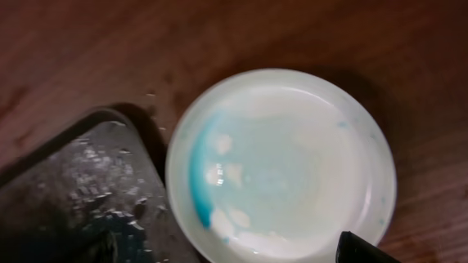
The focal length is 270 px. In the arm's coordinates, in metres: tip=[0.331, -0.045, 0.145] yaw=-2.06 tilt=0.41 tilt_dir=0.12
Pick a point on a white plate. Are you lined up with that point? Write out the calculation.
White plate: at (282, 176)
Spot straight below the gripper: (268, 168)
Offset right in the picture ~ 0.013 m
Offset up in the picture ~ -0.008 m
Picture right, in the arm's axes = (cos(yaw), sin(yaw)) = (cos(-2.06), sin(-2.06)) = (-0.470, -0.883)
Picture up, in the arm's axes = (-sin(yaw), cos(yaw)) = (0.883, -0.470)
Move = offset right * picture right + offset up * picture up = 0.013 * (-0.470, -0.883) + (-0.008) * (0.883, -0.470) = (-0.013, -0.008) m
Target = tip + move = (0.331, -0.045) + (-0.013, -0.008) = (0.318, -0.053) m
Distance to move = sqrt((-0.013)**2 + (-0.008)**2) = 0.015 m
Lined up (within 0.02 m)? 0.015 < 0.02, so yes
